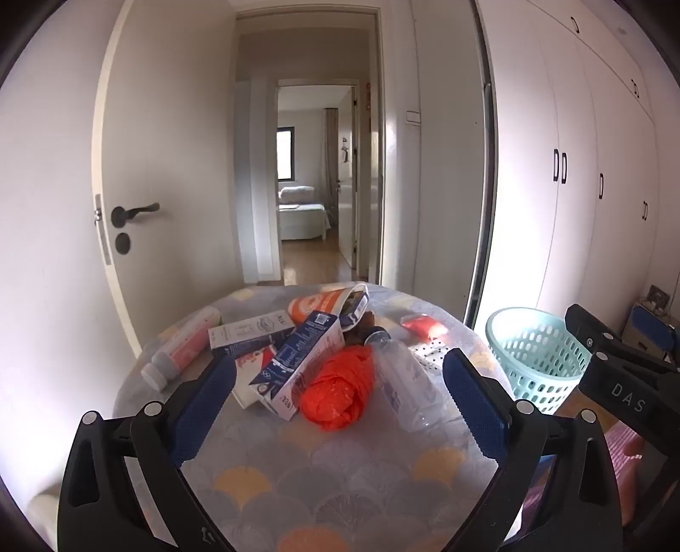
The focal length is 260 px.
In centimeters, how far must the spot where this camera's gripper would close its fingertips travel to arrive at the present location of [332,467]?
16.4

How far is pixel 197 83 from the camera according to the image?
0.642 m

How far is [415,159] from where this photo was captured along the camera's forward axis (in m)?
1.142

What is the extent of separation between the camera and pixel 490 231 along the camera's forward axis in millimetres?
700

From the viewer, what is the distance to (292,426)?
0.830 ft

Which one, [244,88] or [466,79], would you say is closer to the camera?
[466,79]

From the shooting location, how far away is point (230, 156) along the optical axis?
1144 millimetres

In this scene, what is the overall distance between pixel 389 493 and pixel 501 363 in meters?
0.288

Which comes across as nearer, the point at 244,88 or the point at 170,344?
the point at 170,344

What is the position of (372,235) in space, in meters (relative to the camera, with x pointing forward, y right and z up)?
(1.454, 0.185, 0.260)

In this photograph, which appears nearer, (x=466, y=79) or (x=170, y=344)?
(x=170, y=344)

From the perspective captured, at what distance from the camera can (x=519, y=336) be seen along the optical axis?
503 mm

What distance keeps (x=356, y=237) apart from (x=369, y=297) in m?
2.204

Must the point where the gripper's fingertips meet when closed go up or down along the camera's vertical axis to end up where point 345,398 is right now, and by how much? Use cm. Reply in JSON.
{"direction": "down", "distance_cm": 8.1}

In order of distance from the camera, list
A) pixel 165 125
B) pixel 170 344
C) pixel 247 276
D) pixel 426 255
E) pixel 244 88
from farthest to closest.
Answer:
pixel 247 276 → pixel 244 88 → pixel 426 255 → pixel 165 125 → pixel 170 344

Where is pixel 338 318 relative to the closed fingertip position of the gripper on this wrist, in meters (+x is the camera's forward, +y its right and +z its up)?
(0.180, -0.002, -0.010)

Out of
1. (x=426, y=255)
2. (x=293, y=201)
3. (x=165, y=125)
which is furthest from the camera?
(x=293, y=201)

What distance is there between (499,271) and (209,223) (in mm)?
1101

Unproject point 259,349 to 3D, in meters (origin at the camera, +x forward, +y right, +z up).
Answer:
(0.352, -0.114, -0.097)

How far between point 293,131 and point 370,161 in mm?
3443

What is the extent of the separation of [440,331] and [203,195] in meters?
0.944

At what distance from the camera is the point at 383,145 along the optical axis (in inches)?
43.28

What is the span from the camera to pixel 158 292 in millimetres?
629

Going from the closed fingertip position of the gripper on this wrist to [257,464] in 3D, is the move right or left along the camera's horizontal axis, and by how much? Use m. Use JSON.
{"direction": "left", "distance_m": 0.082}

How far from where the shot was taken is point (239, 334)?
357 millimetres

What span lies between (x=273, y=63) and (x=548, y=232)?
258.5cm

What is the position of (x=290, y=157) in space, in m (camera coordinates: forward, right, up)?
(4.902, -1.022, 2.551)
